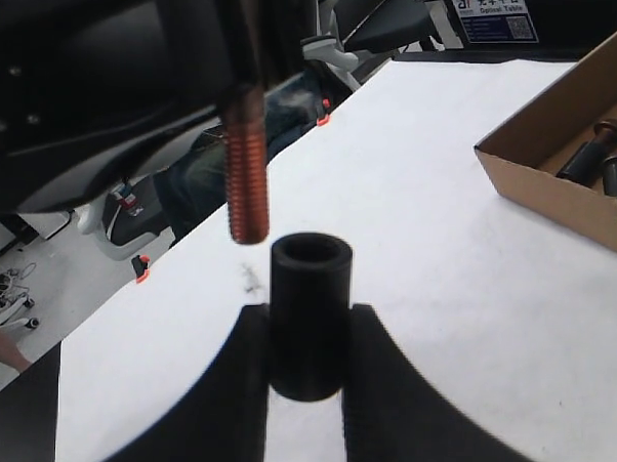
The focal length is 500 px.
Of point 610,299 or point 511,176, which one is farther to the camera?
point 511,176

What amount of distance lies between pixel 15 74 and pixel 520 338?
0.285 meters

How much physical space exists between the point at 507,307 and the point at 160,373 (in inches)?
12.75

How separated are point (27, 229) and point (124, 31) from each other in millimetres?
4735

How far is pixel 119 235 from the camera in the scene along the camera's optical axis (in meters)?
1.889

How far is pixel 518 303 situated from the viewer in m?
0.318

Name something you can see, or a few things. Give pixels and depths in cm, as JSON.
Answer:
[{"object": "sleeve", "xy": [311, 289], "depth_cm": 10.0}]

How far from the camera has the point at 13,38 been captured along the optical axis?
0.113 meters

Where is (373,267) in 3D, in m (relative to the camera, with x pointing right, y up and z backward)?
(0.054, -0.031, -0.420)

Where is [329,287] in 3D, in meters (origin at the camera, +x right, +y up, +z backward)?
(0.004, -0.011, -0.101)

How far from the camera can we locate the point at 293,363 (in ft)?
0.347

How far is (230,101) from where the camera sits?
0.326 feet

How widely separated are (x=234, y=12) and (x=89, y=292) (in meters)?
2.874

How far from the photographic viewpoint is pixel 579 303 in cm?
29.5

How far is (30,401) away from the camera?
59.6 centimetres

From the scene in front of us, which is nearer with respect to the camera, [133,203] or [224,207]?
[224,207]

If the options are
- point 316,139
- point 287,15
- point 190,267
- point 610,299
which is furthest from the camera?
point 316,139

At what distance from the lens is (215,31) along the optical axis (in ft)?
0.299
